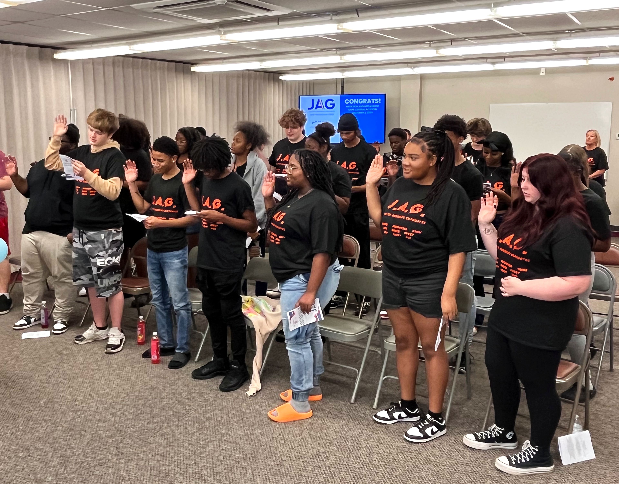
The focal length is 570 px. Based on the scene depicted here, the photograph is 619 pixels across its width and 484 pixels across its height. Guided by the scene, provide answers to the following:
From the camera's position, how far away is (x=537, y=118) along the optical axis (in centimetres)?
988

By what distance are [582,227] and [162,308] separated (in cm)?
281

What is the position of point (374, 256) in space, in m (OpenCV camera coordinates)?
(0.57, 0.13, 5.07)

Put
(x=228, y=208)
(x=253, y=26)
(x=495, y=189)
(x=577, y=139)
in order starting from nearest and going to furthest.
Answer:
(x=228, y=208)
(x=495, y=189)
(x=253, y=26)
(x=577, y=139)

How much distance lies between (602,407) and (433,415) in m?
1.19

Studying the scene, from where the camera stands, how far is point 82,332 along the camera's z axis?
4805 mm

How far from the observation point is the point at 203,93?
968 centimetres

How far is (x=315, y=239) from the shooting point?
3082 mm

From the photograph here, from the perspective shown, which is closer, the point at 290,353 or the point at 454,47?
the point at 290,353

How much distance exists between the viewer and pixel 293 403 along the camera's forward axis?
10.9 feet

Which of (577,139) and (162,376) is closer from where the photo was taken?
(162,376)

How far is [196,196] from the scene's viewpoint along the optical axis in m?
3.83

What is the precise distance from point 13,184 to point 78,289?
1392 millimetres

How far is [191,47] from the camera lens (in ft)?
24.4

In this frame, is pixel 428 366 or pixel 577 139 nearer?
pixel 428 366

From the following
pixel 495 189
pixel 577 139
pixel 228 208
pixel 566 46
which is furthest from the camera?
pixel 577 139

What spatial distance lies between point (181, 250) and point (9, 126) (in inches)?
182

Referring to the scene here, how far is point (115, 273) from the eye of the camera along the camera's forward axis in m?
4.31

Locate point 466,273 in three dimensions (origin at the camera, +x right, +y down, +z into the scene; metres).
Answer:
(1.06, 0.21, 3.88)

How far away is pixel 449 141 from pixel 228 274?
156 centimetres

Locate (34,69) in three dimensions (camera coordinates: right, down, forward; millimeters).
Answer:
(-3520, -2216, 7344)

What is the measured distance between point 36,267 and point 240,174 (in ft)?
6.60

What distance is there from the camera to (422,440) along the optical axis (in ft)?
9.94
